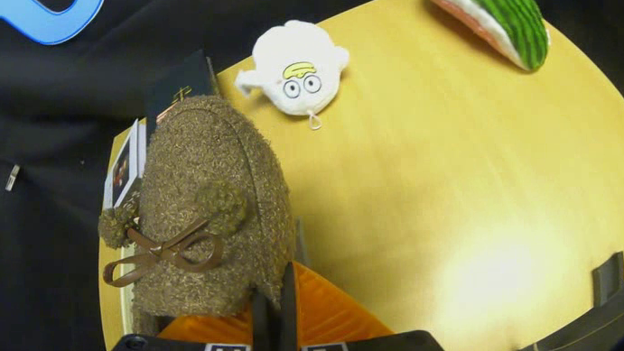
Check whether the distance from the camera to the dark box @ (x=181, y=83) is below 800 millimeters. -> yes
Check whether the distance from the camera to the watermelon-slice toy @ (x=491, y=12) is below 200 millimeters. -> no
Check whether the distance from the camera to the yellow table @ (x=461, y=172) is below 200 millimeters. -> no
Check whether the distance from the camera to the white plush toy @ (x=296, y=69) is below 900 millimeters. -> yes
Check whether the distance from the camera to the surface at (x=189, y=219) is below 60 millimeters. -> no
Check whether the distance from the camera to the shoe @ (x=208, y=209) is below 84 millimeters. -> no
